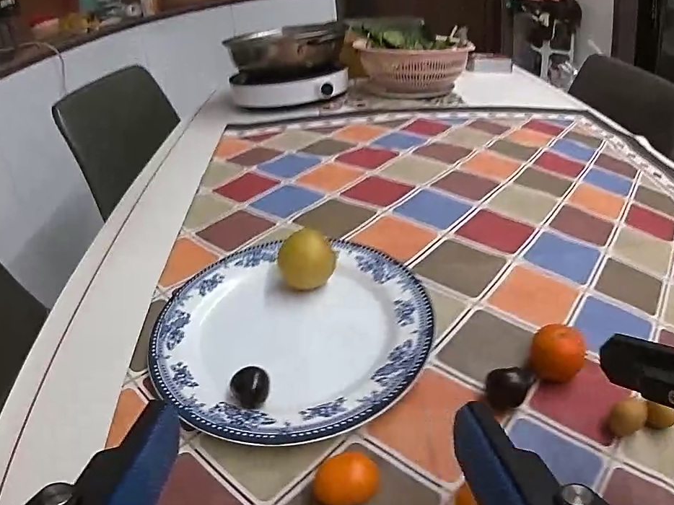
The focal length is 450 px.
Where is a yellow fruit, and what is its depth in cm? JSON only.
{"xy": [305, 258], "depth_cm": 35.3}
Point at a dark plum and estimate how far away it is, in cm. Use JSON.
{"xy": [250, 386], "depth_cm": 27.5}
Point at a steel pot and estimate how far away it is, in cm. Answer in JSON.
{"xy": [285, 50], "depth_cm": 74.2}
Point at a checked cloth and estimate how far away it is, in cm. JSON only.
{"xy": [466, 205], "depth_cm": 46.2}
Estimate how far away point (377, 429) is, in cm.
26.6
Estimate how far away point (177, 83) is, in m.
1.809
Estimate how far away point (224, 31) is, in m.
1.699
